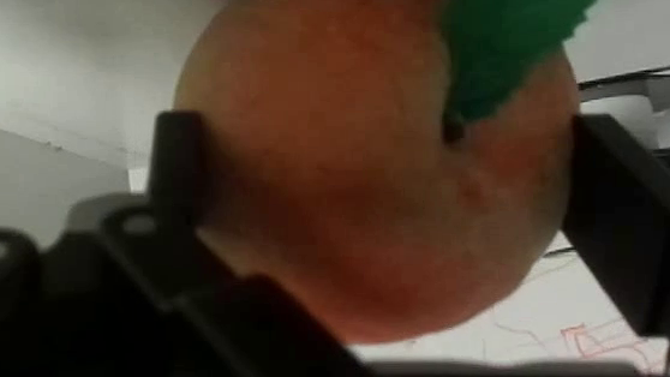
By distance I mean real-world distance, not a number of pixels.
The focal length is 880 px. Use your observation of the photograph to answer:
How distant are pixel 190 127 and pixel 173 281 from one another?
0.167ft

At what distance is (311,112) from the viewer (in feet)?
0.458

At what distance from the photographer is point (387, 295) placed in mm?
143

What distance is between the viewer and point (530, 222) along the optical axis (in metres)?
0.149

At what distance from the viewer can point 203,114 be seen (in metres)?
0.150

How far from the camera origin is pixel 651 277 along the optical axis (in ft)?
0.405

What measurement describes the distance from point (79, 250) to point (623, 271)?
0.265 feet

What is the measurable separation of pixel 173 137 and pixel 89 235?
0.030m

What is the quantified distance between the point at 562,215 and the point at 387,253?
0.112 ft

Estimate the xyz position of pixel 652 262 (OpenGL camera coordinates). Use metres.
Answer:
(0.041, -0.009, -0.123)

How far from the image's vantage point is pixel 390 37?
143 mm

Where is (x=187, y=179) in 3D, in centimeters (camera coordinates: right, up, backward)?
(-2.2, 0.1, -13.3)

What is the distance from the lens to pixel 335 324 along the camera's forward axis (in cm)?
14.8

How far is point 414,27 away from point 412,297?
4.3 centimetres

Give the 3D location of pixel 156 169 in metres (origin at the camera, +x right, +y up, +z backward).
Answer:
(-0.028, 0.003, -0.135)

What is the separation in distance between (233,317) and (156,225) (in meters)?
0.029

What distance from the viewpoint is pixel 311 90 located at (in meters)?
0.140

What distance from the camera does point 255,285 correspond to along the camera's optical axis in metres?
0.098
